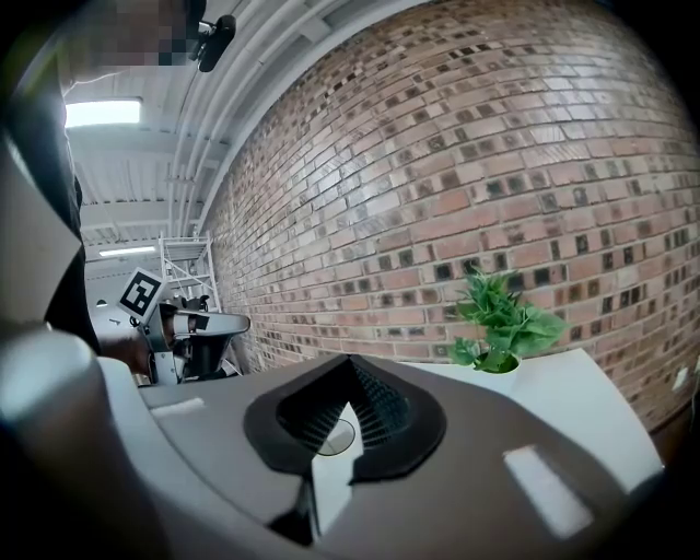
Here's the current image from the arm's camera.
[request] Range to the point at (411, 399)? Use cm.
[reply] 5.7
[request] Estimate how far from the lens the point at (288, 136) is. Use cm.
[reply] 70.8
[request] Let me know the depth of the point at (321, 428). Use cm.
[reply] 7.6
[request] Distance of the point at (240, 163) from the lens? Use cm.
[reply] 107.1
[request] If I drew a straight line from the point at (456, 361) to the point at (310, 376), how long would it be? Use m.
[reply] 0.368
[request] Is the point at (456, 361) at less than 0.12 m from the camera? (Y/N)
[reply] N
